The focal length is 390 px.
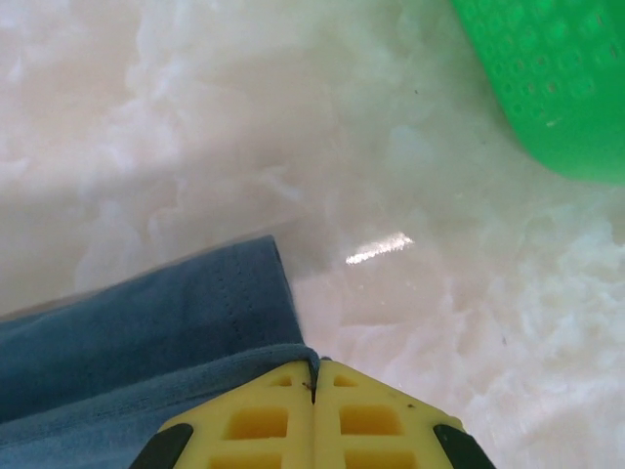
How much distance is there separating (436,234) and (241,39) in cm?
10.4

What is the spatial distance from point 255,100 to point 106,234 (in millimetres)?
75

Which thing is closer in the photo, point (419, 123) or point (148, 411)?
point (148, 411)

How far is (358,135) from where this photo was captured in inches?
5.74

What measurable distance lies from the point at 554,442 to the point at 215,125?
18.0 centimetres

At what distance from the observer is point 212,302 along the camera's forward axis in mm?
140

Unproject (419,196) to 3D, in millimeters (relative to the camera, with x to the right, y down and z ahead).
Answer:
(41, -16, 147)

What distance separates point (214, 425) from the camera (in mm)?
64

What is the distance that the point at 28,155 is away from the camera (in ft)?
0.462

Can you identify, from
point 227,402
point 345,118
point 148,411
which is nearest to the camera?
point 227,402

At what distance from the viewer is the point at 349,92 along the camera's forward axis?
146mm

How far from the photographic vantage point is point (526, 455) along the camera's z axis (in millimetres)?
149

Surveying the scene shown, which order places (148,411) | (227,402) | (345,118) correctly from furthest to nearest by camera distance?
(345,118) → (148,411) → (227,402)

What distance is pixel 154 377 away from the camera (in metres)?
0.134

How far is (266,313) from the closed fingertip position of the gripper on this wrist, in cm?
5.1

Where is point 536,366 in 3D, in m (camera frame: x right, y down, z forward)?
(0.088, 0.050, 0.149)

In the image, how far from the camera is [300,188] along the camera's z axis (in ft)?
0.476

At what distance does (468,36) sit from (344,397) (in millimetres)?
142

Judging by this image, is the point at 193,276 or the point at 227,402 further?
the point at 193,276

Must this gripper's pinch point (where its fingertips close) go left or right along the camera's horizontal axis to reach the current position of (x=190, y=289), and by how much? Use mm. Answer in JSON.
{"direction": "left", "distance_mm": 45}

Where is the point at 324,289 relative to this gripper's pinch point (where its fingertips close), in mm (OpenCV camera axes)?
(4, -16, 52)

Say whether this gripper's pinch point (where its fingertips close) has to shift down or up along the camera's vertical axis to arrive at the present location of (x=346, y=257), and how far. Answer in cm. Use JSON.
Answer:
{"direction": "up", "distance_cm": 2.8}

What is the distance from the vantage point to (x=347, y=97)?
14.5 cm

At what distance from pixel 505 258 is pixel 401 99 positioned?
0.073 meters

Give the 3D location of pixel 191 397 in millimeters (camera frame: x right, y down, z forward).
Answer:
(-39, 51, 124)

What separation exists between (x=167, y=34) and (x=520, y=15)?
12.0cm

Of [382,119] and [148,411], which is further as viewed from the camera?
[382,119]
